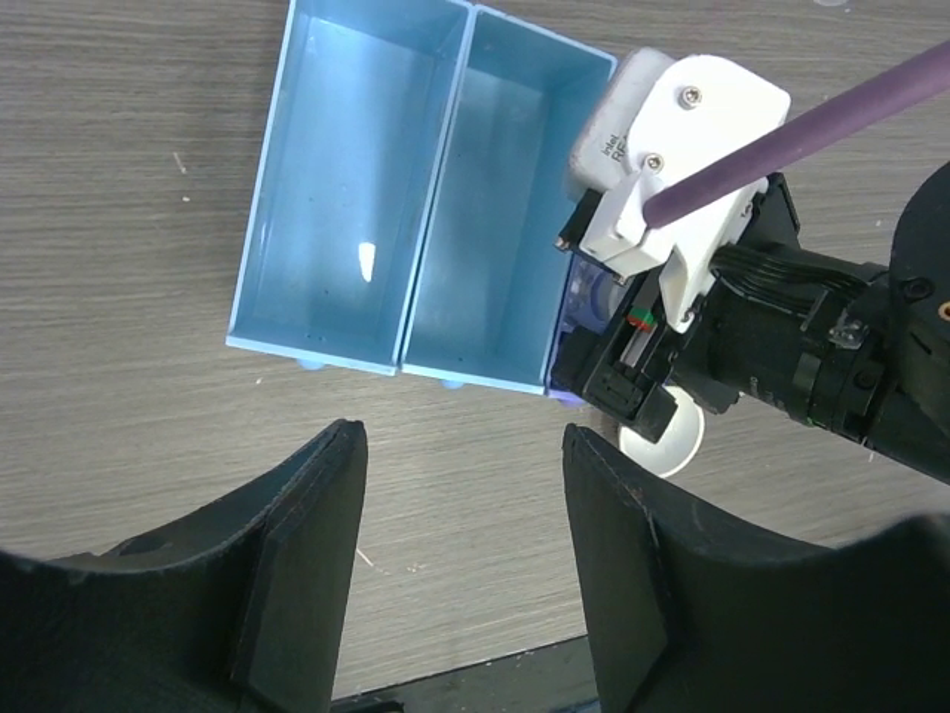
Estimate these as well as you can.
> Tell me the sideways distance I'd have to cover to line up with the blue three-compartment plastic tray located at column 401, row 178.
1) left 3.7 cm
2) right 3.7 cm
1) left 3.7 cm
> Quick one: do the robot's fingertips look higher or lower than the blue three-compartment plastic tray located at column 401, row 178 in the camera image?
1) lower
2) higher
1) lower
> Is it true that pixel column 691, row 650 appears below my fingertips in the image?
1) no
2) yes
2) yes
